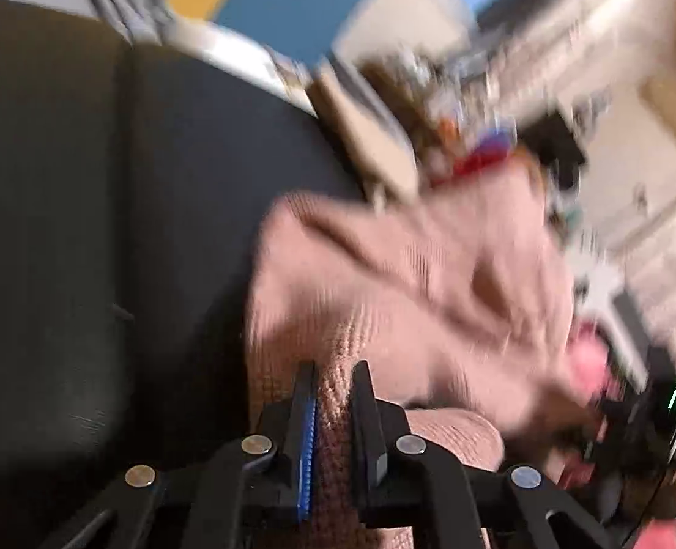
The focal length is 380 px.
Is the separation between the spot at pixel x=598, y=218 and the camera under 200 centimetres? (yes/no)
no
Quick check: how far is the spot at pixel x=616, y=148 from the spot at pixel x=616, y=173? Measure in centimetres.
around 21.5 centimetres
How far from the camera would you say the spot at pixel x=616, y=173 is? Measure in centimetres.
around 242.4 centimetres
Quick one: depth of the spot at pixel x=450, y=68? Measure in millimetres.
around 1467 millimetres
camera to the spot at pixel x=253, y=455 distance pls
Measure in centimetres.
around 7.2 centimetres
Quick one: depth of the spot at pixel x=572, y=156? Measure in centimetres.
around 228.2 centimetres
